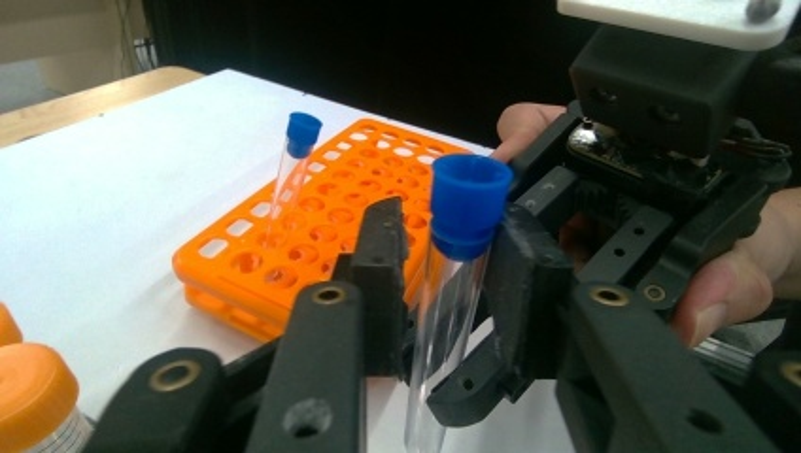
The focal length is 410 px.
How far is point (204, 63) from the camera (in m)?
1.326
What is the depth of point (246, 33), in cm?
125.5
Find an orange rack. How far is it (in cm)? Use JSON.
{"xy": [246, 268], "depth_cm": 23.2}
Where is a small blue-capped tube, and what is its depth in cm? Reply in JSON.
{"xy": [305, 127], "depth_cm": 20.0}
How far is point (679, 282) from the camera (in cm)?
11.1
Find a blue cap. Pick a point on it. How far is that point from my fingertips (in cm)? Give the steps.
Where the fingertips would meet: pixel (437, 249), depth ≈ 11.2 cm
Blue cap: pixel (460, 167), depth ≈ 8.8 cm
Ahead = object depth − fingertip depth = 8.8 − 11.2 = -2.4 cm
Right of the fingertips ≈ 0.3 cm
Down from the fingertips ≈ -1.9 cm
Distance = √(ahead² + right² + down²) = √((-2.4)² + 0.3² + (-1.9)²) = 3.1 cm
